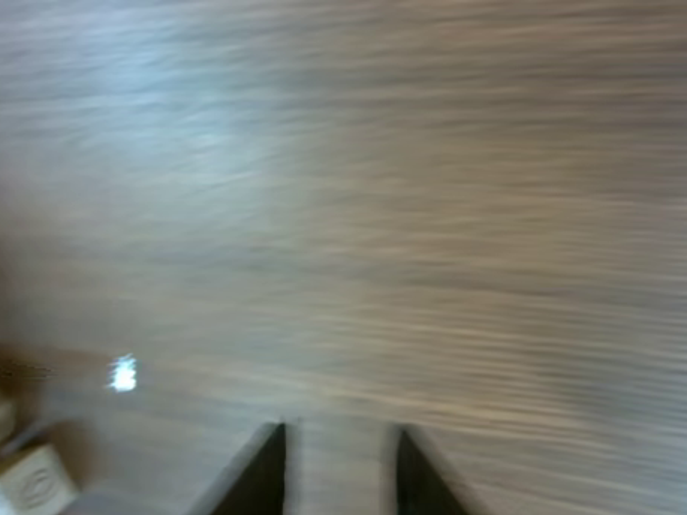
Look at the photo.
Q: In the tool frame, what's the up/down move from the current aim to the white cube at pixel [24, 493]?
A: Go 10.5 cm down.
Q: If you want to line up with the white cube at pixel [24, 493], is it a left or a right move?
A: That's left.
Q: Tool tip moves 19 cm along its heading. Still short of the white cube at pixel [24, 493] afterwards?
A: no
